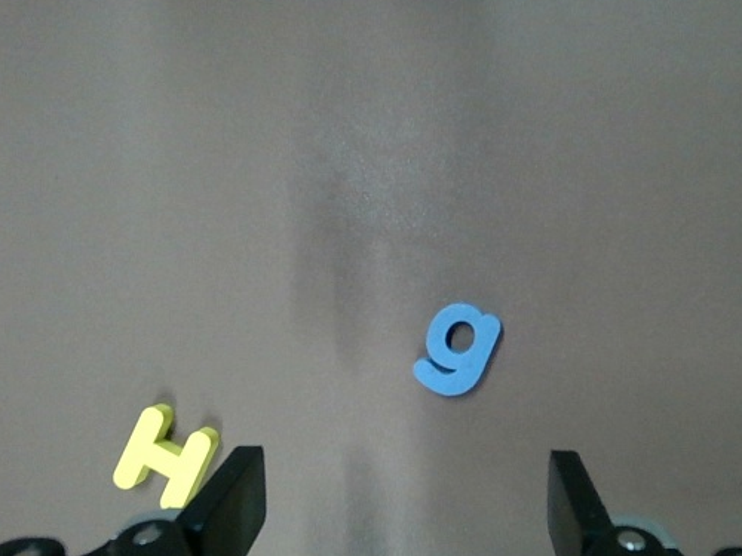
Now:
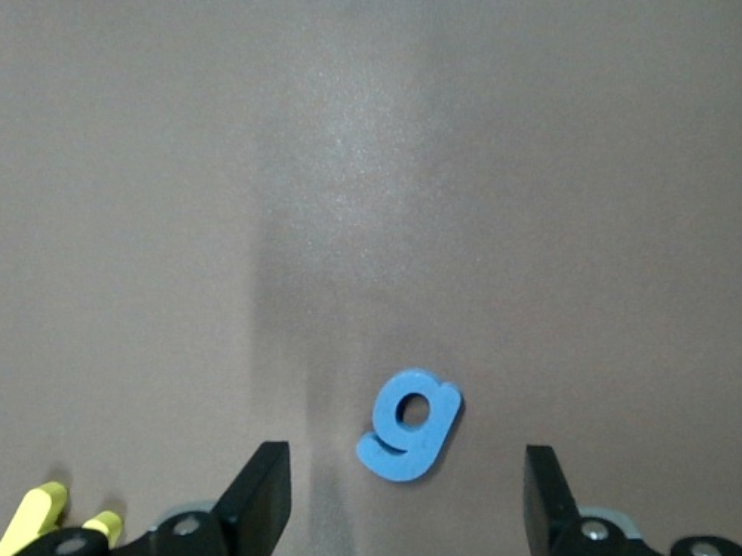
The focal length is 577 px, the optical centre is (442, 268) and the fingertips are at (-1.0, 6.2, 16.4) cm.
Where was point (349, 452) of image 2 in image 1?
[406, 373]
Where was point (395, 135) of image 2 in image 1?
[438, 104]
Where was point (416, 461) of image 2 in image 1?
[463, 379]
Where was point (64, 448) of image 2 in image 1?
[168, 376]
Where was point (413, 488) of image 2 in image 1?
[461, 402]
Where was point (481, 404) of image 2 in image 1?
[518, 331]
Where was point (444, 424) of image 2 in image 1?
[487, 347]
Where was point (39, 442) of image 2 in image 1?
[146, 372]
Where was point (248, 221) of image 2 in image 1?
[315, 182]
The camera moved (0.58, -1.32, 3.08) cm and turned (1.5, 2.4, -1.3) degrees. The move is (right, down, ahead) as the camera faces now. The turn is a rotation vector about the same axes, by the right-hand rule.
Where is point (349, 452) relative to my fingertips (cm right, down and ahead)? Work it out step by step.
Same point in image 1: (406, 373)
Lens distortion: small
Corrected for the turn = (406, 373) rotated by (-1.5, -2.4, 1.3) degrees = (379, 388)
Disparity in y = 388 - 452 = -64 px
Pixels from centre = 388 - 268 = 120 px
Depth = (focal length · move down - pixels from centre · move ahead) / disparity = (577 · (-1.32) - 120 · 3.08) / (-64) = (-761.64 - 369.6) / (-64) = -1131.24 / (-64) = 17.7 cm
Right of the camera = (x - centre x) · depth / focal length = (349 - 442) · 17.7 / 577 = -2.9 cm
Down from the camera = (y - centre y) · depth / focal length = (452 - 268) · 17.7 / 577 = 5.6 cm
Offset = (right, down, depth) - fingertips = (-2.9, 5.6, 17.7) - (-1.0, 6.2, 16.4) = (-1.9, -0.6, 1.3) cm
Between the fingers? maybe
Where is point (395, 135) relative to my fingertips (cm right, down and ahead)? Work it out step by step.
Same point in image 1: (438, 104)
Lens distortion: small
Corrected for the turn = (438, 104) rotated by (-1.5, -2.4, 1.3) degrees = (417, 120)
Disparity in x = 417 - 395 = 22 px
Pixels from centre = 417 - 442 = -25 px
Depth = (focal length · move right - pixels from centre · move ahead) / disparity = (577 · 0.58 - (-25) · 3.08) / 22 = (334.66 - (-77)) / 22 = 411.66 / 22 = 18.7 cm
Right of the camera = (x - centre x) · depth / focal length = (395 - 442) · 18.7 / 577 = -1.5 cm
Down from the camera = (y - centre y) · depth / focal length = (135 - 268) · 18.7 / 577 = -4.3 cm
Offset = (right, down, depth) - fingertips = (-1.5, -4.3, 18.7) - (-1.0, 6.2, 16.4) = (-0.5, -10.5, 2.3) cm
Between the fingers? no
